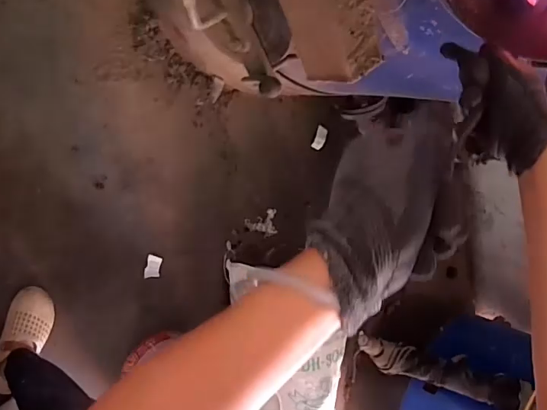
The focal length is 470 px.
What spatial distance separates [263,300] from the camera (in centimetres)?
24.7

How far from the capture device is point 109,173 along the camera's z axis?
3.453ft

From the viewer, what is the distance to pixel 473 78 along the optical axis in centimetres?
34.2

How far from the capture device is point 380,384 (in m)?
1.73

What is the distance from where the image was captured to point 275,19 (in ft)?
2.33

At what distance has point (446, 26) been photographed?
0.61 m

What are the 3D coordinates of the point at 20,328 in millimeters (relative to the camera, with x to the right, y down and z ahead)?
(-555, 242, 891)

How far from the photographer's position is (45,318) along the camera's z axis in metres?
0.94

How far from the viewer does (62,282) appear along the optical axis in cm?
99.1

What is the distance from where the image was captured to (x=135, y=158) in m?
1.09
